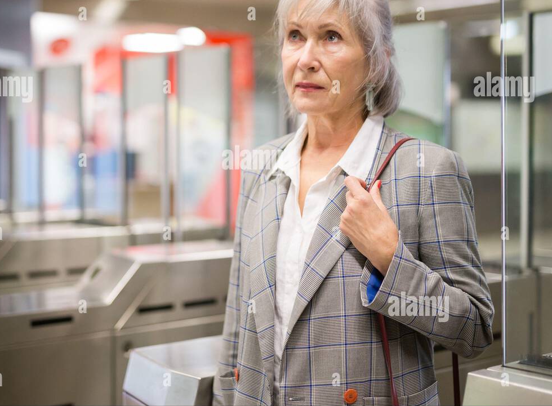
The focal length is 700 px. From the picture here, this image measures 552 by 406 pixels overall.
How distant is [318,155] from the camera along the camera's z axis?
4.84ft

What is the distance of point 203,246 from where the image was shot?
3.50 meters

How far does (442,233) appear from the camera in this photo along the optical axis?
1.27 metres

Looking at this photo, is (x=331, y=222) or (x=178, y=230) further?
(x=178, y=230)

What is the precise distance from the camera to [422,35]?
3.25m

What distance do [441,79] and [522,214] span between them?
814 millimetres

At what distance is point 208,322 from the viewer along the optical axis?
3300 millimetres

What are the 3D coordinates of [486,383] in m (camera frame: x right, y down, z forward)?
(0.36, 0.31, 1.22)

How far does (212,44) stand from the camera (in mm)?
8988

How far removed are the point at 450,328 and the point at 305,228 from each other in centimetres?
33

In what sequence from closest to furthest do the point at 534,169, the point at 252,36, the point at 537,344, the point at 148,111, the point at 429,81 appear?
the point at 537,344 < the point at 534,169 < the point at 429,81 < the point at 148,111 < the point at 252,36

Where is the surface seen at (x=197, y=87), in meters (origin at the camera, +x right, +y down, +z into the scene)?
(-0.45, -0.66, 4.00)

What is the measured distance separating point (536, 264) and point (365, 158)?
0.79 meters

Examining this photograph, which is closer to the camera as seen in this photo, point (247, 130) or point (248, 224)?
point (248, 224)

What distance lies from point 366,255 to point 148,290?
2.01 metres

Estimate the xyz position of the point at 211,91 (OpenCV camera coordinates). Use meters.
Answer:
(-0.37, -0.64, 3.99)

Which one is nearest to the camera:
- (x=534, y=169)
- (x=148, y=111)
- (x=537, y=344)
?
(x=537, y=344)

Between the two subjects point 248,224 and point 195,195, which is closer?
point 248,224

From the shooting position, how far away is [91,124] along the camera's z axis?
943 cm

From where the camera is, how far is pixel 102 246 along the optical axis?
3991 mm

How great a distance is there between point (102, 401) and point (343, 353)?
193 centimetres

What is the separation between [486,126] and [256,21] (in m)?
7.14

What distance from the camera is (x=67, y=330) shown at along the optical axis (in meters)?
2.83
